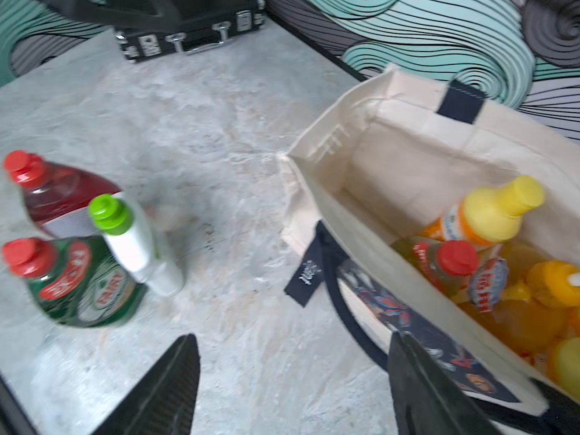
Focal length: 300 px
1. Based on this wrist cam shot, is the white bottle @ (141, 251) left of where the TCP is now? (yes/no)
Yes
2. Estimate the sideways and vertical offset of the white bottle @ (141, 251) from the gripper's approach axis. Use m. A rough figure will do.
0.15 metres to the left, then 0.10 metres down
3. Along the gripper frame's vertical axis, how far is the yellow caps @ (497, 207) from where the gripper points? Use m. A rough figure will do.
0.05 metres down
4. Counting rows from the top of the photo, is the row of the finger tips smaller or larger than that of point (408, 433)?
Smaller
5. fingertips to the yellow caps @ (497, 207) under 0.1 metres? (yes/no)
No
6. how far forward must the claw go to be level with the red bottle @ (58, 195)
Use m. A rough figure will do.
0.20 metres
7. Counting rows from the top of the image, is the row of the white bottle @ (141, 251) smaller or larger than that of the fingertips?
Smaller
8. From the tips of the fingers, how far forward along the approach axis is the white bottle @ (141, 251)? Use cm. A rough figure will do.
18 centimetres
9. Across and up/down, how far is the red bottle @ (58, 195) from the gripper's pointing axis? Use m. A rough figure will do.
0.24 metres to the left, then 0.06 metres down
